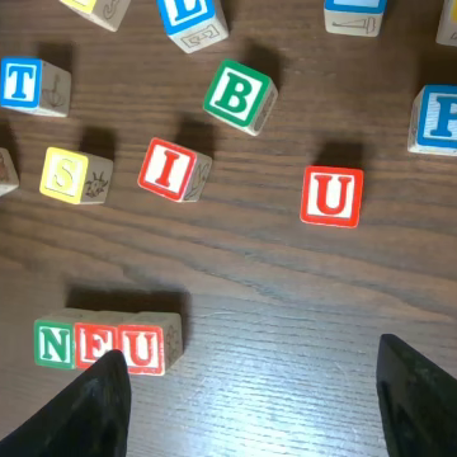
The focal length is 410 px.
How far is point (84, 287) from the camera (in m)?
0.288
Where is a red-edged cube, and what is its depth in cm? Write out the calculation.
Pixel: (334, 184)
Opposite edges: (302, 193), (360, 199)
Span in the image = √((360 - 302)² + (199 - 193)²) = 58 px
Physical span ≈ 3.0 cm
Depth = focal length · physical span / span in the image = 410 · 3.0 / 58 = 21.2 cm
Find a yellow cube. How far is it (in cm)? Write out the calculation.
Pixel: (76, 173)
Opposite edges: (44, 171), (108, 184)
Span in the image = √((108 - 44)² + (184 - 171)²) = 65 px
Physical span ≈ 3.9 cm
Depth = focal length · physical span / span in the image = 410 · 3.9 / 65 = 24.6 cm
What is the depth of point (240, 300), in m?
0.262
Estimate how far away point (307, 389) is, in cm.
25.5
